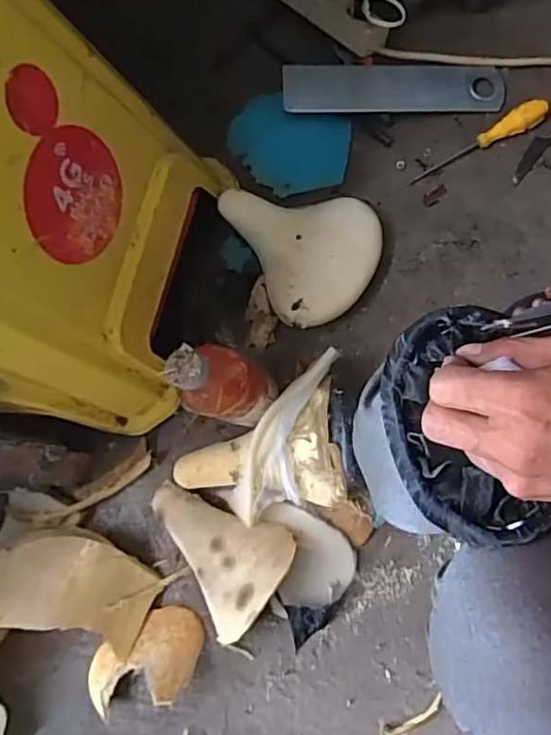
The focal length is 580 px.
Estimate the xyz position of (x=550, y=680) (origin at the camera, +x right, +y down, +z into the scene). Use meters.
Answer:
(0.136, 0.150, 0.278)

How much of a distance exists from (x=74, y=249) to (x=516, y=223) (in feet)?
1.71

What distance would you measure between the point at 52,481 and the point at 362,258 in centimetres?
42.4

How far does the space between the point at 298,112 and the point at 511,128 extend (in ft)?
0.96

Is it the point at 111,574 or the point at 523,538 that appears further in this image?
the point at 111,574

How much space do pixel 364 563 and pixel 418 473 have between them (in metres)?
0.36

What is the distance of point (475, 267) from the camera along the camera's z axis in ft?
2.32

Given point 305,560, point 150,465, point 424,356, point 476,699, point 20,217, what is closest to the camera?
point 476,699

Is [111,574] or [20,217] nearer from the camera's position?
[20,217]

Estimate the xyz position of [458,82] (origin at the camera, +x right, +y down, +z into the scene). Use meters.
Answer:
(0.263, -0.409, 0.752)

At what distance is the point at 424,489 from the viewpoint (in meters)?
0.35

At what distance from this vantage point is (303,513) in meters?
0.68

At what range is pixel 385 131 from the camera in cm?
76.1

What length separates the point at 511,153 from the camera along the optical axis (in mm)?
725

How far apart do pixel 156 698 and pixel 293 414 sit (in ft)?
1.00

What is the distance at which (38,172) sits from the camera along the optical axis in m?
0.50

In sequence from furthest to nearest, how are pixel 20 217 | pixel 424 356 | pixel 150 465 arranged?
1. pixel 150 465
2. pixel 20 217
3. pixel 424 356

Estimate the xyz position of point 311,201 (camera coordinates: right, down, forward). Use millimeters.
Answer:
(55, -226, 760)

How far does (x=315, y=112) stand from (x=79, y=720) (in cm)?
76.1

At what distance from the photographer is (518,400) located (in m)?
0.27

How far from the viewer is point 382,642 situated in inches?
25.79

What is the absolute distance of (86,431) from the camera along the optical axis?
75.4cm
